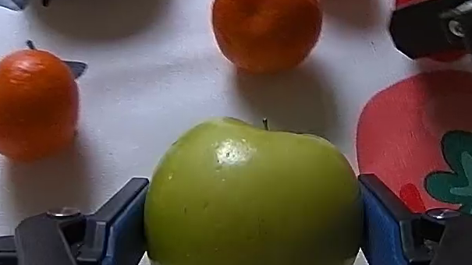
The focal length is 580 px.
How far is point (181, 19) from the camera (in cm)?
22.9
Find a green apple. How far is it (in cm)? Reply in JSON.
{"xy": [253, 224], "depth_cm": 11.4}
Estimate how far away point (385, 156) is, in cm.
19.4
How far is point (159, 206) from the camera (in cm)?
12.3
